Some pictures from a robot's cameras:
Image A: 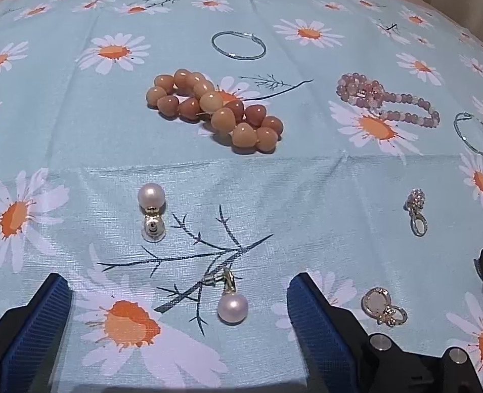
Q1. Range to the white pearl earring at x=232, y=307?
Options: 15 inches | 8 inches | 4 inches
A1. 4 inches

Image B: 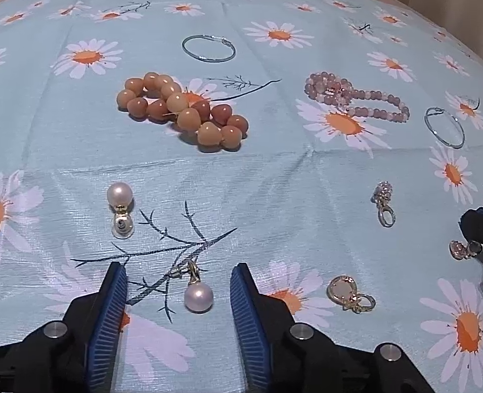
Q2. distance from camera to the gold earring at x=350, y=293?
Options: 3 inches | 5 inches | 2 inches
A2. 5 inches

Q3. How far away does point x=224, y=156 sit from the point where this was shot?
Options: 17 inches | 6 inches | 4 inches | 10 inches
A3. 6 inches

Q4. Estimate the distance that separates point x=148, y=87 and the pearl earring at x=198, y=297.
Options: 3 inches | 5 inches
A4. 5 inches

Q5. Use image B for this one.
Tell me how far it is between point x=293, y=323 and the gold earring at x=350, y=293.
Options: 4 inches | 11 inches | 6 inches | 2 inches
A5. 2 inches

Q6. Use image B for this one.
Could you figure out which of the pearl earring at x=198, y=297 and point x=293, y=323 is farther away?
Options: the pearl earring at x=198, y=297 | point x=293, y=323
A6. the pearl earring at x=198, y=297

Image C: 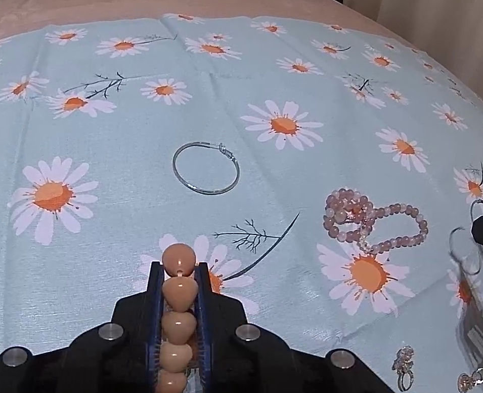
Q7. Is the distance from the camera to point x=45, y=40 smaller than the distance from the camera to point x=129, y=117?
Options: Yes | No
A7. No

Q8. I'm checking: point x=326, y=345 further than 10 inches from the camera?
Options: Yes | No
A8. No

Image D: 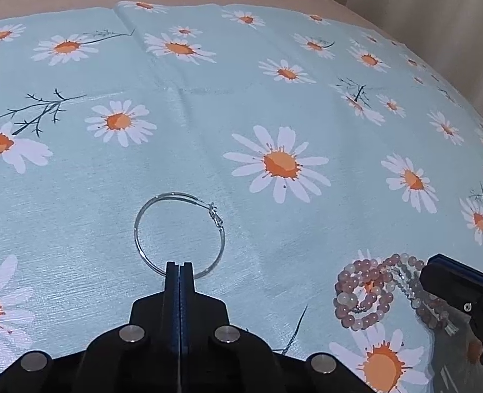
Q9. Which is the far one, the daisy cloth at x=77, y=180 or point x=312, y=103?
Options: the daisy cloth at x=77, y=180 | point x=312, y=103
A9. point x=312, y=103

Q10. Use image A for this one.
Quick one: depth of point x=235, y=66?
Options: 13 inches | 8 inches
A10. 8 inches

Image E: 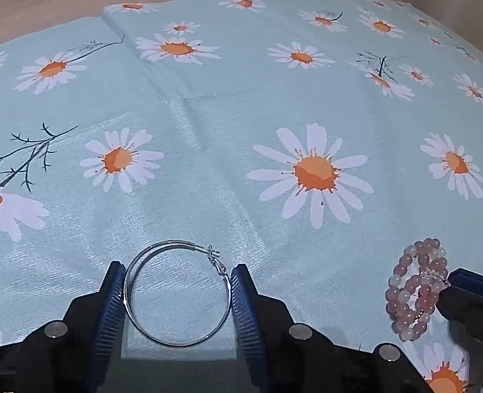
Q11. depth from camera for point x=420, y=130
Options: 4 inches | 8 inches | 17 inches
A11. 8 inches

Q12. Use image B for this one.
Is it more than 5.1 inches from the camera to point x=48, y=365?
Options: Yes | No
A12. No

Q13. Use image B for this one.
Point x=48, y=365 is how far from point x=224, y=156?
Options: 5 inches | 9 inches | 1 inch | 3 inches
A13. 5 inches

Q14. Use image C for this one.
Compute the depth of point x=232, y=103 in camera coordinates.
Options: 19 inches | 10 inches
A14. 10 inches

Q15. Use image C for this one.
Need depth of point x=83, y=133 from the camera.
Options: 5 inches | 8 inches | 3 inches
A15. 8 inches

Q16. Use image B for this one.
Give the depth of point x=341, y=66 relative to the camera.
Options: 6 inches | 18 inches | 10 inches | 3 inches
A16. 10 inches

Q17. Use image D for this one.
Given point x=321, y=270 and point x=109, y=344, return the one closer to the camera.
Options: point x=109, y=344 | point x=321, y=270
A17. point x=109, y=344

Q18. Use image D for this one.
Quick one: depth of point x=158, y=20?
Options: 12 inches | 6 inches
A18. 12 inches

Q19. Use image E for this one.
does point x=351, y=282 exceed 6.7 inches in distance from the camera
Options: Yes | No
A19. No

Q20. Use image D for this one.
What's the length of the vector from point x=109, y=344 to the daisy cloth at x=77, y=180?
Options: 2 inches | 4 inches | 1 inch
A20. 4 inches

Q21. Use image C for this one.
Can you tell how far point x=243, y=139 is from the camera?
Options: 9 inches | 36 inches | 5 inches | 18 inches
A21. 9 inches

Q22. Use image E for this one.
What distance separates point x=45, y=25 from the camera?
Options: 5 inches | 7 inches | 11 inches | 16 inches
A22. 11 inches

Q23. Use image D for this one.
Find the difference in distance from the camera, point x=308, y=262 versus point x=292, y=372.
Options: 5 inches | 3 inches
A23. 3 inches

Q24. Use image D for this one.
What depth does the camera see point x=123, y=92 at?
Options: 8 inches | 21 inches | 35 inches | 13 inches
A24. 8 inches

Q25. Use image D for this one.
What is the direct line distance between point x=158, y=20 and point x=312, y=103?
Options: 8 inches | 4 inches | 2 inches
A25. 8 inches

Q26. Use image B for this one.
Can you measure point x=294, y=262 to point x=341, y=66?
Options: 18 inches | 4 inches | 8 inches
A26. 8 inches

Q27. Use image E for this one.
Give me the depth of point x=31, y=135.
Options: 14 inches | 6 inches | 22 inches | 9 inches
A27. 6 inches

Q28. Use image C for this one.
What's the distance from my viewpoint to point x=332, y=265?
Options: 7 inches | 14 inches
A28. 7 inches

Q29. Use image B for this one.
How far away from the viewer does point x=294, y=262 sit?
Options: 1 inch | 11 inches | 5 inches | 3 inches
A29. 5 inches

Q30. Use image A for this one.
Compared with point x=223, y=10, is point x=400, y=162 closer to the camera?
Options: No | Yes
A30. Yes

